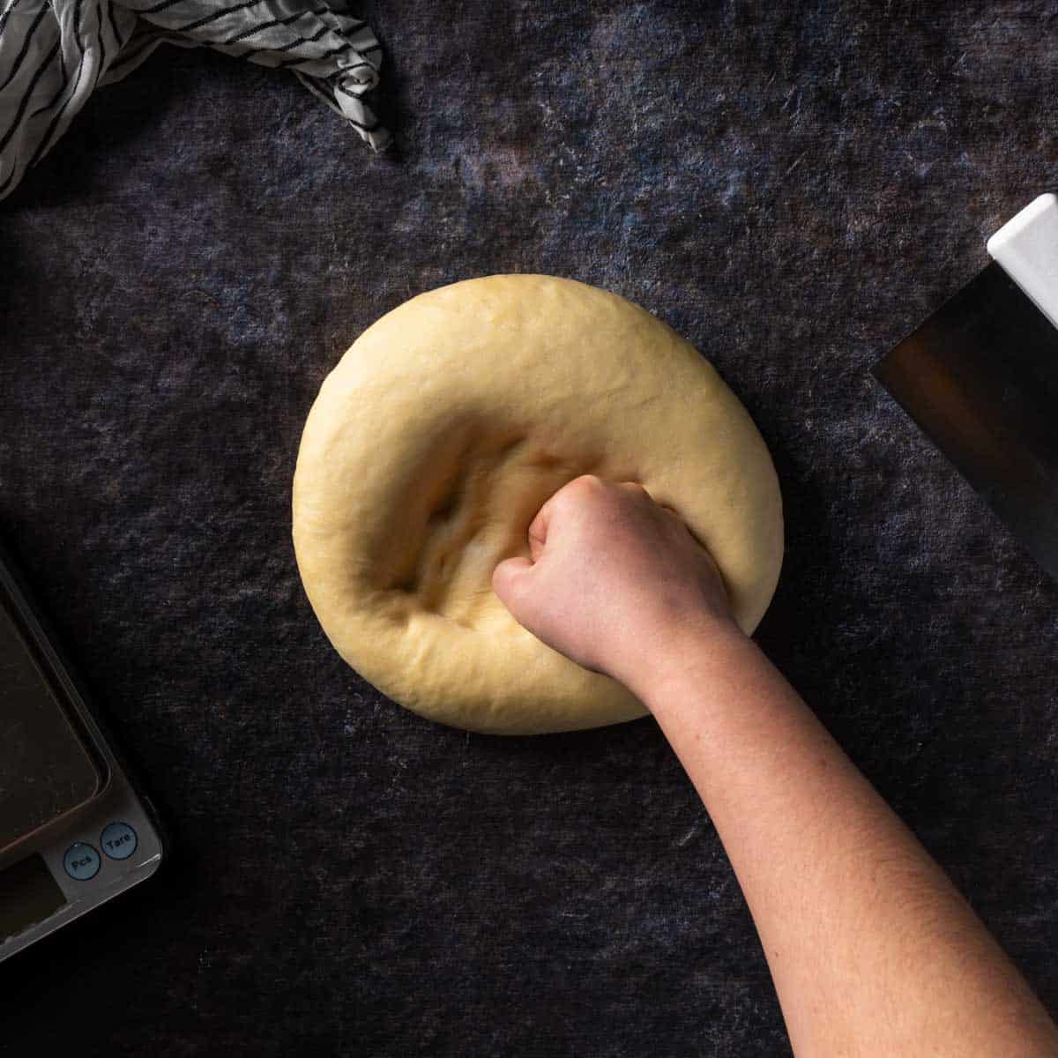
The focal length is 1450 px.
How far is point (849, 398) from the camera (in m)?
0.695
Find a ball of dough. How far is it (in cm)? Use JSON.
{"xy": [483, 478], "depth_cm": 65.1}
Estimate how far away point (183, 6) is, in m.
0.663
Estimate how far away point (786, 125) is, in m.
0.688
